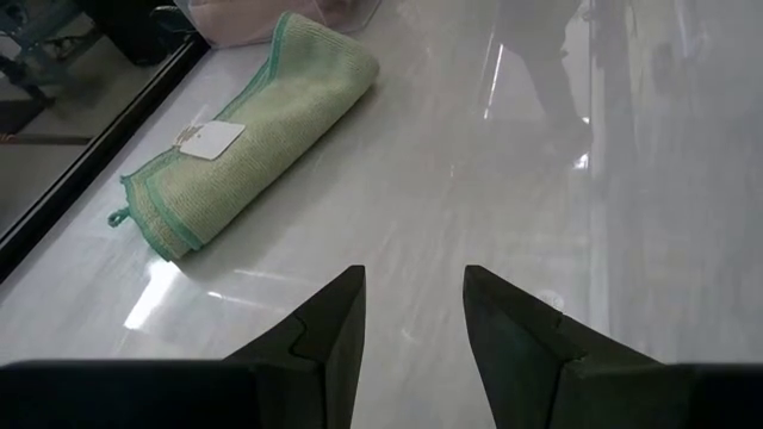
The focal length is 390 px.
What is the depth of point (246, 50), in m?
0.44
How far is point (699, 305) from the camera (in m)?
0.16
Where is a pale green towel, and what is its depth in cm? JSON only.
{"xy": [188, 191], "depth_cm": 24.7}
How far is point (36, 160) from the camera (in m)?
2.77
